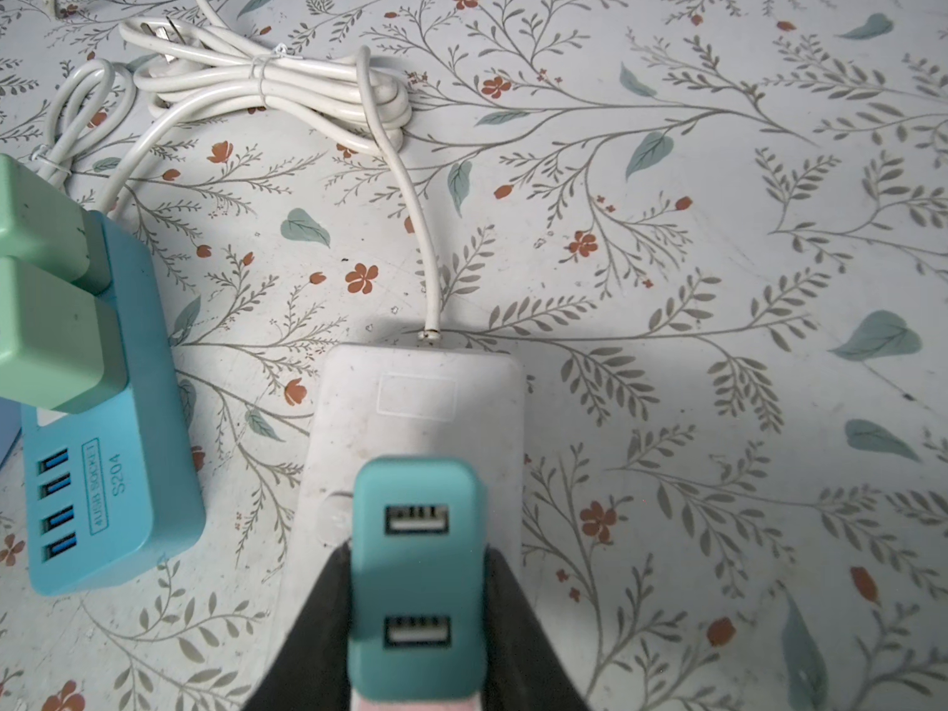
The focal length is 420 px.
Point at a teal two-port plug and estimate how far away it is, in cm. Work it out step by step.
Location: (418, 642)
Edge pixels: (351, 579), (483, 579)
Span in the image = 483 - 351 = 132 px
True span ≈ 2.5 cm
Distance = focal length · true span / span in the image = 420 · 2.5 / 132 = 8.0 cm
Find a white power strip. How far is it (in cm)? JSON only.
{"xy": [405, 402], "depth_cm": 15.5}
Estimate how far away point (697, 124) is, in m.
0.214
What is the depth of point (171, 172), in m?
0.255
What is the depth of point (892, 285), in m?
0.173
